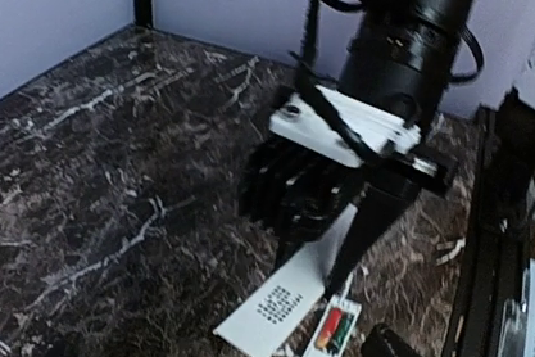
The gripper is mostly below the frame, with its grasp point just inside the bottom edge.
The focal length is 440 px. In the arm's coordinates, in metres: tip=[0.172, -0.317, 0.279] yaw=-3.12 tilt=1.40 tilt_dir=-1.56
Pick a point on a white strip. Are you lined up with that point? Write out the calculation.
White strip: at (263, 322)
Going straight down, the gripper lands: below the picture
Offset right in the picture ≈ 0.021 m
Offset up in the picture ≈ 0.063 m
Picture right, in the arm's axes = (cos(yaw), sin(yaw)) = (cos(-3.12), sin(-3.12)) = (-1.000, -0.022)
Picture up, in the arm's axes = (-sin(yaw), cos(yaw)) = (0.022, -1.000)
Move = offset right * picture right + offset up * picture up = 0.021 * (-1.000, -0.022) + 0.063 * (0.022, -1.000) = (-0.020, -0.063) m
Goal = tip + move = (0.172, -0.317) + (-0.020, -0.063) = (0.152, -0.380) m
Distance to move = sqrt((-0.020)^2 + (-0.063)^2) = 0.066 m
Lined up (within 0.02 m)? 0.066 >= 0.02, so no
